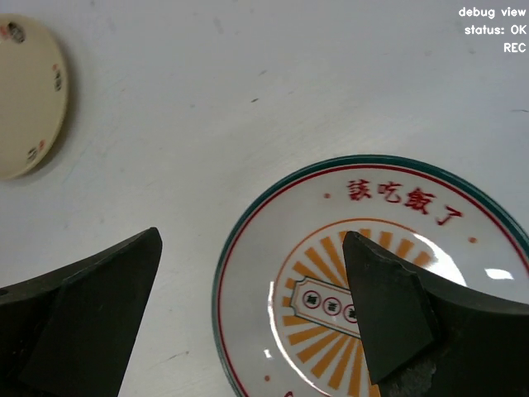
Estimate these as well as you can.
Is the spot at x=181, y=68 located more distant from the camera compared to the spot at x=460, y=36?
Yes
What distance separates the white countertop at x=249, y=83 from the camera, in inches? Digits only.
9.5
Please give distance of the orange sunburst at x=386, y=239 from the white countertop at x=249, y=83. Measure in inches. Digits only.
5.8
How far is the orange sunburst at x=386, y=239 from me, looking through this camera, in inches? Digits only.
8.1
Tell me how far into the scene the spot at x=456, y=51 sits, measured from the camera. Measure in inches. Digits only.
8.0
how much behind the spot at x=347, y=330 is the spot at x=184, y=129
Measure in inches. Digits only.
1.7
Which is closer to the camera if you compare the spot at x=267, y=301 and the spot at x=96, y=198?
spot at x=267, y=301
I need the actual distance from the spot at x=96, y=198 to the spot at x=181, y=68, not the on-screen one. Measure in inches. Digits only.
5.2
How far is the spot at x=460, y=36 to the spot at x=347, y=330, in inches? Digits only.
8.0
